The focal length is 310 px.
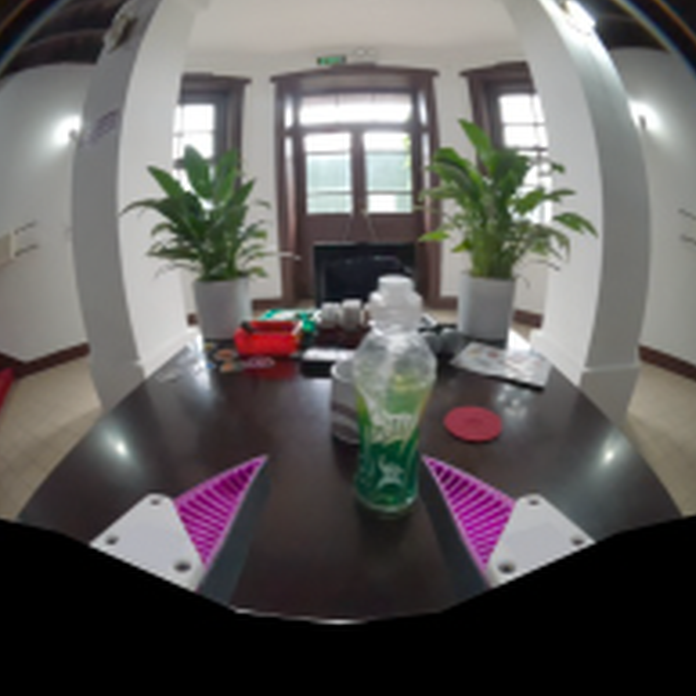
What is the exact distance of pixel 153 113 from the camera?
973 millimetres

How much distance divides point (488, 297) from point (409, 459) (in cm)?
58.0

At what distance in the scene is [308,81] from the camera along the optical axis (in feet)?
8.336

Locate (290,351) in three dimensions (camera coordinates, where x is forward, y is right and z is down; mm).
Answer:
(647, -120, 8)

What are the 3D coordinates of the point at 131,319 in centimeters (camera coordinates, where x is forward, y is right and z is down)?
(117.6, -97.7, -12.2)

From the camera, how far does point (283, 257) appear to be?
136.28 inches

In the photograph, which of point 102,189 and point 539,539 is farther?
point 102,189

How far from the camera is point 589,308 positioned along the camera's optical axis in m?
1.113

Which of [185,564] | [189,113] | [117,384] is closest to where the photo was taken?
[185,564]

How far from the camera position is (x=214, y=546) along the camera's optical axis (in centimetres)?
7.9

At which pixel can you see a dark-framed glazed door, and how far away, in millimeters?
(358, 167), 3253 millimeters

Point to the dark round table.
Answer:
(135,477)

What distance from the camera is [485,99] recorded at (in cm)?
250.2

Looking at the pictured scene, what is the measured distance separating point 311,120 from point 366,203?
4.091 ft

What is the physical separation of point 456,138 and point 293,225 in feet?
7.113

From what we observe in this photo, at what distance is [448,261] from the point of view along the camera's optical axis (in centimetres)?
342.5

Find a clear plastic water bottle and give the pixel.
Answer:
(387, 416)

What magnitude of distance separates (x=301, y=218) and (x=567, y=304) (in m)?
3.087

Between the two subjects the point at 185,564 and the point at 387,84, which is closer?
the point at 185,564

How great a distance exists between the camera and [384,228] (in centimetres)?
356.8
